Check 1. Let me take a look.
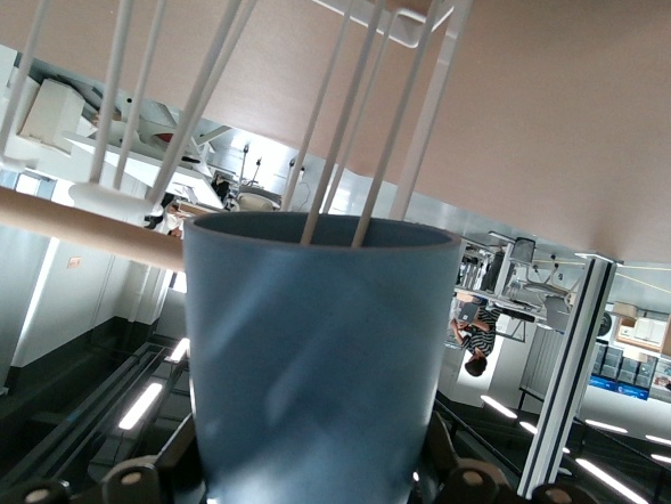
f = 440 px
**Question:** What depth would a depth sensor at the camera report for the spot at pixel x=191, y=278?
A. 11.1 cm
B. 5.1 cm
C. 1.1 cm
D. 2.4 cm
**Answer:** A

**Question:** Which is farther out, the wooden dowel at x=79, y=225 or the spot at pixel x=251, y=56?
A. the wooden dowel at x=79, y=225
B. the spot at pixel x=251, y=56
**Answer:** B

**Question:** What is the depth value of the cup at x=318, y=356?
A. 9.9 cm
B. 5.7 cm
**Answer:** A

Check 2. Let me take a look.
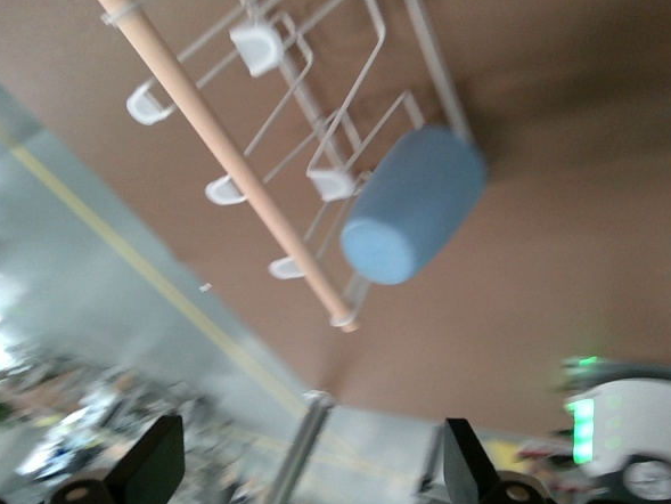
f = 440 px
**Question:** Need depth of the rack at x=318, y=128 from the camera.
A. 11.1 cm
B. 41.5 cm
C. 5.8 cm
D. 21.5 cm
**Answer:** B

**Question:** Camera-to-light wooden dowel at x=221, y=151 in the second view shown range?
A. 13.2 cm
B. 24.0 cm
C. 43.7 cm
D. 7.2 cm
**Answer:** B

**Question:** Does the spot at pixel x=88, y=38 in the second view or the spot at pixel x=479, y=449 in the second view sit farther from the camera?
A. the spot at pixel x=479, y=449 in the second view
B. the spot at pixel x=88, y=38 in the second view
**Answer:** B

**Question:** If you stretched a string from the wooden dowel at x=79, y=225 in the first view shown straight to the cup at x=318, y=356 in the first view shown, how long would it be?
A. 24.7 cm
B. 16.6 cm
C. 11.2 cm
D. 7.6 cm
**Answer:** C

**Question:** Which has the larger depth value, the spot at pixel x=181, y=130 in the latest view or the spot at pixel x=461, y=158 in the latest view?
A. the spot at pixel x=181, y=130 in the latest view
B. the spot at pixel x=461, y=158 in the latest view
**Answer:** A

